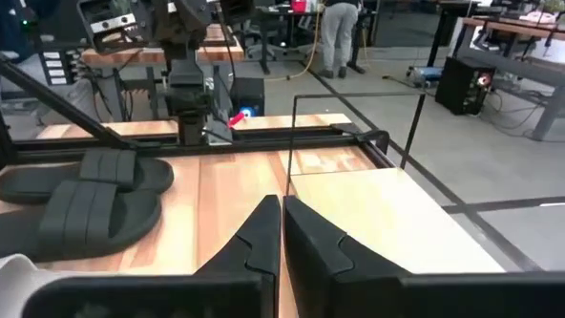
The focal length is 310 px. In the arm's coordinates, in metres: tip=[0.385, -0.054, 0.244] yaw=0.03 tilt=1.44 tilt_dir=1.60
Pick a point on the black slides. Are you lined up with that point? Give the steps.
Black slides: pixel (79, 200)
Where the gripper would land, going straight down: below the picture
Offset right in the picture ≈ -0.248 m
Offset up in the picture ≈ 0.250 m
Picture right, in the arm's axes = (cos(yaw), sin(yaw)) = (cos(0.03), sin(0.03)) = (1.000, 0.030)
Picture up, in the arm's axes = (-sin(yaw), cos(yaw)) = (-0.030, 1.000)
Move = offset right × picture right + offset up × picture up = -0.248 × (1.000, 0.030) + 0.250 × (-0.030, 1.000) = (-0.256, 0.243) m
New position = tip + move = (0.385, -0.054) + (-0.256, 0.243) = (0.129, 0.189) m
Distance to move = √((-0.256)² + 0.243²) = 0.353 m
Lined up (within 0.02 m)? 0.353 ≥ 0.02, so no
